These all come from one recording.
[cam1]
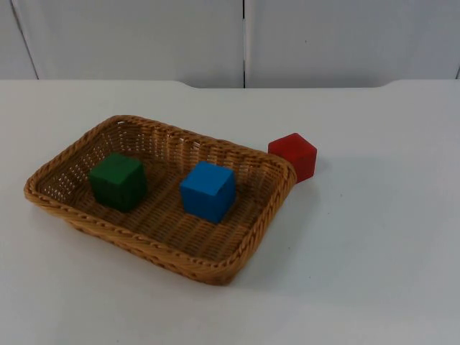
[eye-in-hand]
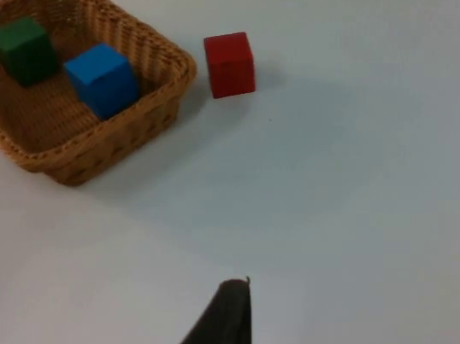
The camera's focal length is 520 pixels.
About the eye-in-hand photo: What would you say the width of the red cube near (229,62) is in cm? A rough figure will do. 5 centimetres
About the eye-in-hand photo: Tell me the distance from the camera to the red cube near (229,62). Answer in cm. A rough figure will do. 55 centimetres
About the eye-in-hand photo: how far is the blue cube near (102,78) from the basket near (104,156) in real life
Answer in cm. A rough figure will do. 8 centimetres
